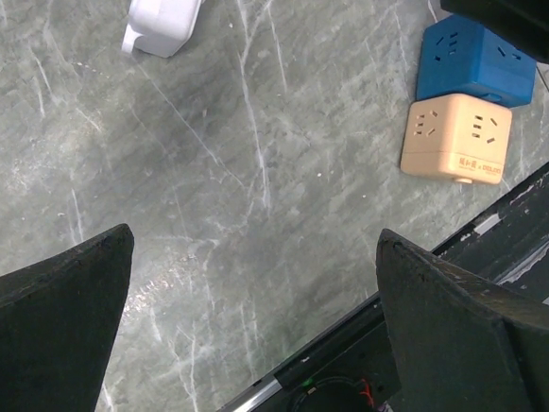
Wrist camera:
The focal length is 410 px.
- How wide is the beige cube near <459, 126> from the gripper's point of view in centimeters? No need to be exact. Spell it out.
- seven centimetres
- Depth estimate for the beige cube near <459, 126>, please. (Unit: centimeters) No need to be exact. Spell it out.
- twenty-eight centimetres
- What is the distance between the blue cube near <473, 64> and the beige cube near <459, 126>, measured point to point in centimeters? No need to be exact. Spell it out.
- four centimetres
